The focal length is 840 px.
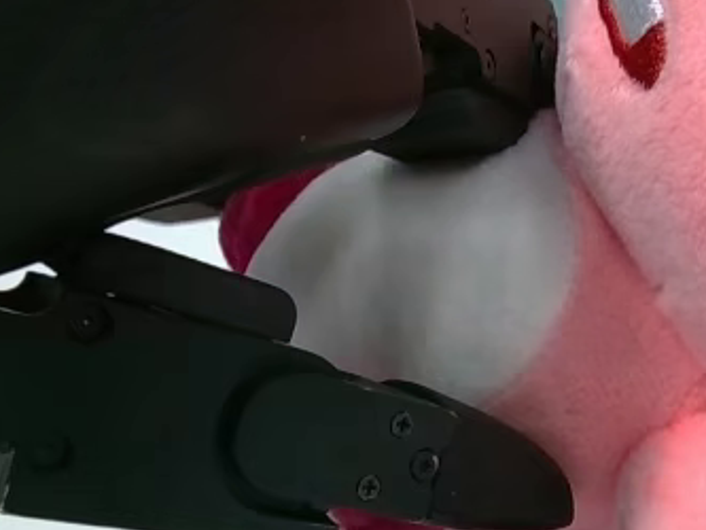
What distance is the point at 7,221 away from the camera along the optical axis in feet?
0.227

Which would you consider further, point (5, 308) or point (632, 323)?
point (632, 323)

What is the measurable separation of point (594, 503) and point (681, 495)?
0.022 metres

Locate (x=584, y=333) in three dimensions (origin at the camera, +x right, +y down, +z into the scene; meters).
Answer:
(0.033, 0.010, 0.116)

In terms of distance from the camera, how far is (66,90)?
69mm

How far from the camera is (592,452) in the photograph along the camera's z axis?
0.121m

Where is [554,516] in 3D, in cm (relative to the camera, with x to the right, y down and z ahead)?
(2.8, 3.5, 11.4)

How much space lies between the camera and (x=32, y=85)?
6.7 centimetres

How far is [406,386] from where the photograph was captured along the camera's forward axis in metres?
0.108

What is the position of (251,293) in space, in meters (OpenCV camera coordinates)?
(-0.013, 0.004, 0.111)

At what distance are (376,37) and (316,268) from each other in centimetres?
5.6

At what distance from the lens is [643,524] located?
0.353 feet

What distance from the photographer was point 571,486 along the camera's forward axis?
124 mm

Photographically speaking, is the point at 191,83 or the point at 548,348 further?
the point at 548,348

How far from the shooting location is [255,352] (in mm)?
97

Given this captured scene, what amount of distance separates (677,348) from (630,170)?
2.7 centimetres

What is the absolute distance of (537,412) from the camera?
0.389ft

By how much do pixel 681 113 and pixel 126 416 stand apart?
76 mm

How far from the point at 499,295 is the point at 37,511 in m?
0.067

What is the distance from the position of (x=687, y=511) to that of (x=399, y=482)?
0.125 feet

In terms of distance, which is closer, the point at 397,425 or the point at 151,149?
the point at 151,149
